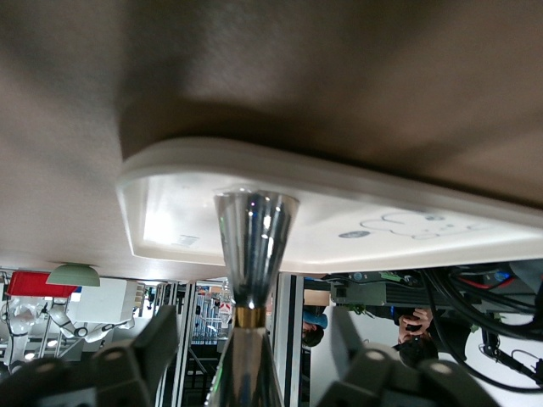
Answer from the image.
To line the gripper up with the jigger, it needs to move 3 millimetres to the right.
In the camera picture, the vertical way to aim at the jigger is up.
